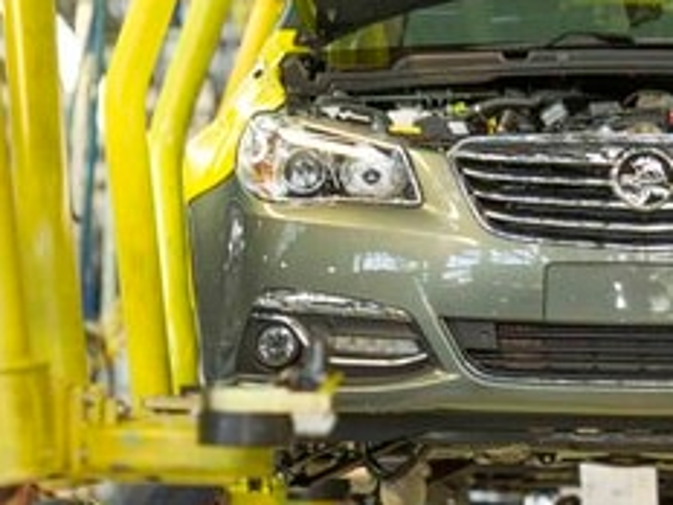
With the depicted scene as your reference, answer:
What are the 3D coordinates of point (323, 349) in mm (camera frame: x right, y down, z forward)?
(-23, 176, 5686)

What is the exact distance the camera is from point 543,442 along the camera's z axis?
18.6 feet

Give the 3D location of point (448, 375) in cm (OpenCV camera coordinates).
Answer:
(20, 22, 565)

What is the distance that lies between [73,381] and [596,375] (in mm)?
1097

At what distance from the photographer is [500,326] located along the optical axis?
5673mm

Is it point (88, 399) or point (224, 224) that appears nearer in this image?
point (88, 399)

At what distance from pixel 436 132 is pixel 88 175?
24.6 feet

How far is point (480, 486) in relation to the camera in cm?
825

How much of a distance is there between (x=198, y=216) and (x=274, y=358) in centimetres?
43

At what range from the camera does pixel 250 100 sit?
6205 mm

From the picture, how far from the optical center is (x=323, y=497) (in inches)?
266

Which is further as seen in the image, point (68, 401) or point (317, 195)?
point (317, 195)

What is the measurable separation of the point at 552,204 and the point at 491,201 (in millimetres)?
112

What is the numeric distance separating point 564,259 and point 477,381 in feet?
0.89

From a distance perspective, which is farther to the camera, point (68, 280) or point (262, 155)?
point (262, 155)

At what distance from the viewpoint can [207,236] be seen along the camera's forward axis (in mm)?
6041

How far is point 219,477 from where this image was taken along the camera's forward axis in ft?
16.7

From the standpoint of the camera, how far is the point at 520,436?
5642 mm

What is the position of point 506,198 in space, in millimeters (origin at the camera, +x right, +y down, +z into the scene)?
(311, -99, 5755)

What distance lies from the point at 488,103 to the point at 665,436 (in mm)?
805

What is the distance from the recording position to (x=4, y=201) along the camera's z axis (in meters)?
4.82
